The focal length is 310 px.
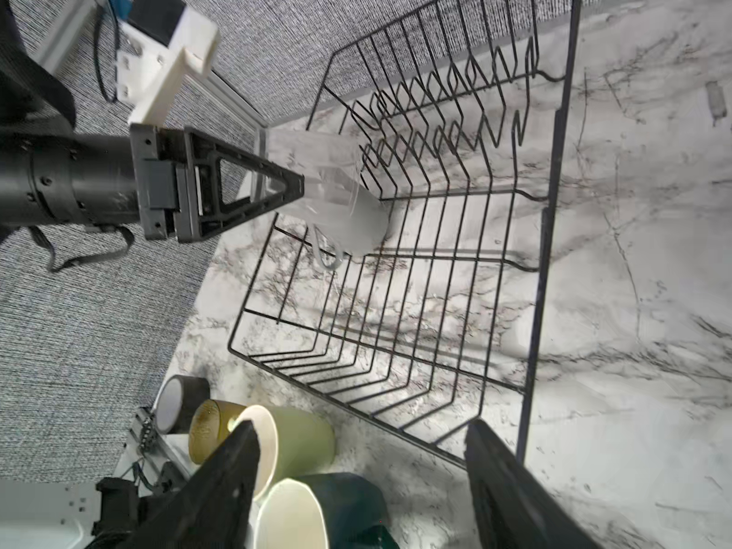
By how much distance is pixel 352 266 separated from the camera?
1.561ft

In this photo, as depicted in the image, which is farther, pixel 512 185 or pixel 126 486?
pixel 126 486

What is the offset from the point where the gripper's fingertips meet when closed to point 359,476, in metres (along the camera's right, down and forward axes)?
(-0.006, 0.146, 0.225)

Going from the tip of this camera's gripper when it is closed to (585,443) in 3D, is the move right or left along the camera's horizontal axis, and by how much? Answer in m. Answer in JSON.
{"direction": "right", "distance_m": 0.179}

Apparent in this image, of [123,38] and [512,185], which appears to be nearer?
[123,38]

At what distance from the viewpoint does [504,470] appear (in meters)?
0.075

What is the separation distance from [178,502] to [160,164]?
16.8 cm

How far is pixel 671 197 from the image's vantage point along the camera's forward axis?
275mm

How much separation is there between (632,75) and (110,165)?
0.482 metres

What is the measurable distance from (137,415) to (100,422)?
6.7cm

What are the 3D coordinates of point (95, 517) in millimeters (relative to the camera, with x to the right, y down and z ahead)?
(-351, 293, 398)

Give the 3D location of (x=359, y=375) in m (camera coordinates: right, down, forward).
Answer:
(-0.009, 0.121, 0.399)

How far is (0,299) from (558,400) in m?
0.867

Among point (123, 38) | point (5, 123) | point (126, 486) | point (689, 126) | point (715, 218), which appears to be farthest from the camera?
point (126, 486)

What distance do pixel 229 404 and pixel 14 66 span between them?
0.405m

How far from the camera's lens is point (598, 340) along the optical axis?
27.2 centimetres

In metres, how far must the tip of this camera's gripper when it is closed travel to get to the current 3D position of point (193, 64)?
0.226

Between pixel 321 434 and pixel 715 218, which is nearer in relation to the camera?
pixel 715 218

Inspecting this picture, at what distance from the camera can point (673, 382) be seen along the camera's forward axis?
23.8 centimetres

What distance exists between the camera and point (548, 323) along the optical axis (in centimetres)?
29.8

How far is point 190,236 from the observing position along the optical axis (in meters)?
0.184

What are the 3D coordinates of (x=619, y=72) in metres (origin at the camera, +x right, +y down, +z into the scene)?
(0.278, -0.206, 0.336)

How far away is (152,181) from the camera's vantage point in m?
0.172

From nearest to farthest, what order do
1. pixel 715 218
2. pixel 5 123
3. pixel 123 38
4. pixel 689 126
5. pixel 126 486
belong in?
pixel 5 123 → pixel 123 38 → pixel 715 218 → pixel 689 126 → pixel 126 486

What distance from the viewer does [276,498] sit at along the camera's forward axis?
0.289m

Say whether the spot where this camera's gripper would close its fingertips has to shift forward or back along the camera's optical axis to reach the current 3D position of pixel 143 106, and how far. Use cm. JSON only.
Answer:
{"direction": "forward", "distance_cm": 8.8}

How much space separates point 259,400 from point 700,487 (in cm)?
49.0
